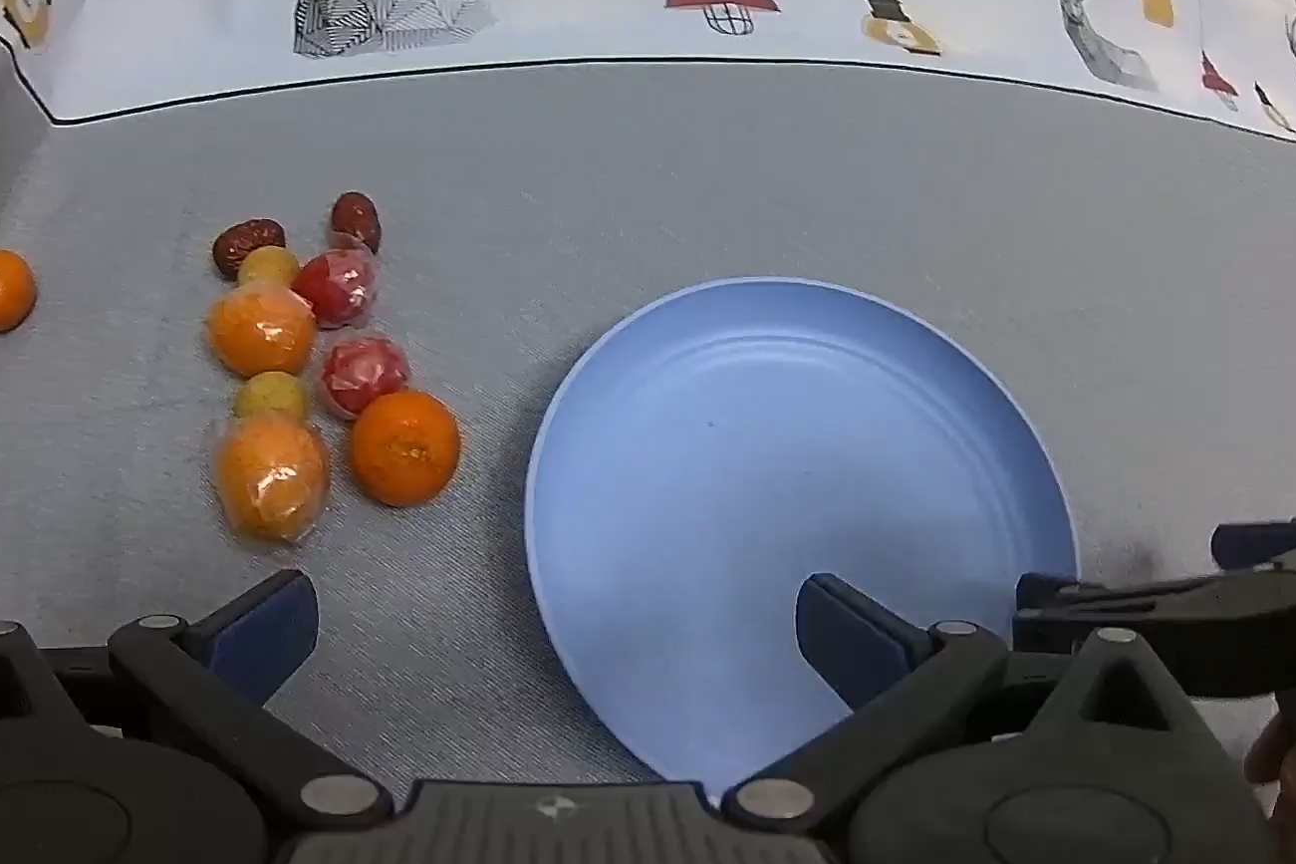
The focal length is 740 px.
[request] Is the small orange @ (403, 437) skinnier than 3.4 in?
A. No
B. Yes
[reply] B.
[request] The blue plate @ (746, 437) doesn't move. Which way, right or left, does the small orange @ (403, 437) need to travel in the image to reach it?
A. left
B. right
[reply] B.
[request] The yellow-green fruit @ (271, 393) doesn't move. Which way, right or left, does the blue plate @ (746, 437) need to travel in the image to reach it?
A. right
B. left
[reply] B.
